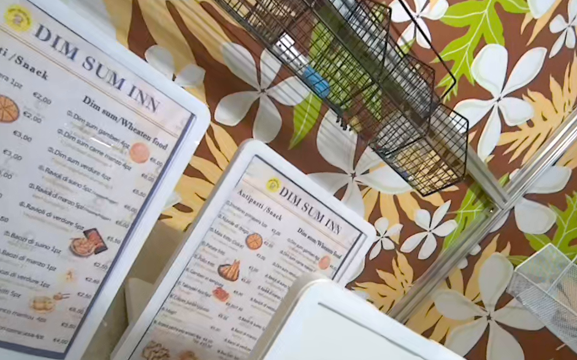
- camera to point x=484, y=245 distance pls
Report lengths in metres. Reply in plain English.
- Point x=484, y=245 sits 0.926 m from the camera.
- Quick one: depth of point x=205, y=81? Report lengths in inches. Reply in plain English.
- In camera coordinates, point x=205, y=81 has a depth of 23.3 in.
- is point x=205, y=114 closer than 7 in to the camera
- No
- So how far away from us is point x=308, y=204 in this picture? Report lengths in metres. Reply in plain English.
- Relative to the camera, point x=308, y=204 sits at a depth of 0.373 m.
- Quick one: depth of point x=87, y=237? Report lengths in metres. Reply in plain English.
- Point x=87, y=237 is at a depth of 0.299 m.
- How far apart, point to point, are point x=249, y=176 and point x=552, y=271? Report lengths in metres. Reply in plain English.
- A string stretched from point x=249, y=176 to point x=552, y=271 would measure 0.700 m.
